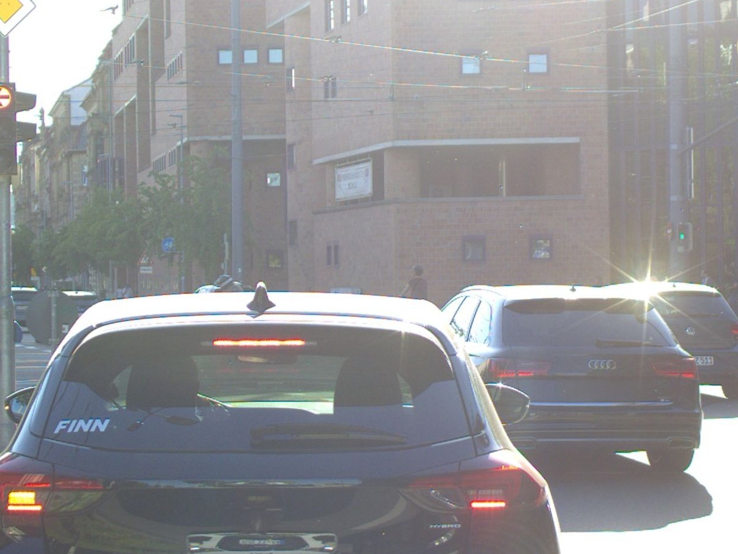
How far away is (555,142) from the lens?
7569cm

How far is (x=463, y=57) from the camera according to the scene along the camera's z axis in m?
74.7

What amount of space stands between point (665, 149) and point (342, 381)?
7486 cm

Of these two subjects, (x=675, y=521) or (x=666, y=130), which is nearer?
(x=675, y=521)

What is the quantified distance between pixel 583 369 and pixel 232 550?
9.59 m

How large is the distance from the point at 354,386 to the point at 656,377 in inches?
359

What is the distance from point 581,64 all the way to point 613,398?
6079cm

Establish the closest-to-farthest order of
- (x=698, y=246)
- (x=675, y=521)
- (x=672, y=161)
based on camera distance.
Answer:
(x=675, y=521) → (x=698, y=246) → (x=672, y=161)

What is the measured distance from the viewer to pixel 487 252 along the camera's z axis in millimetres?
74980

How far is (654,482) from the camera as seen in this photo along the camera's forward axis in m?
15.3

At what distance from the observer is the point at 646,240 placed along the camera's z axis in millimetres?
74961

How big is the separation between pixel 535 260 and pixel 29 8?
57144mm

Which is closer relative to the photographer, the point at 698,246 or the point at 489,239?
the point at 698,246

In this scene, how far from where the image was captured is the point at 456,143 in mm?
75970

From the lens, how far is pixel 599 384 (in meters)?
14.5

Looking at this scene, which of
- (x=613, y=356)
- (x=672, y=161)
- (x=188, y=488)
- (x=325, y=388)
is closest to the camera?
(x=188, y=488)

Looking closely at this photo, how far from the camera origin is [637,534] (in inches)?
484

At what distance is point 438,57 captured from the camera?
74747 millimetres

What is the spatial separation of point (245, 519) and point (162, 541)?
228 mm

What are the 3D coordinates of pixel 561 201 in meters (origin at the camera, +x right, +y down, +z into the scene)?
(6.89, -2.67, 74.56)

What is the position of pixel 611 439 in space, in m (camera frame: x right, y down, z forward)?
(1.70, 1.13, 14.53)

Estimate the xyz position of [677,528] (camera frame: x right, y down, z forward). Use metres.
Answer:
(1.87, 1.51, 12.55)

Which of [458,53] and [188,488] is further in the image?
[458,53]
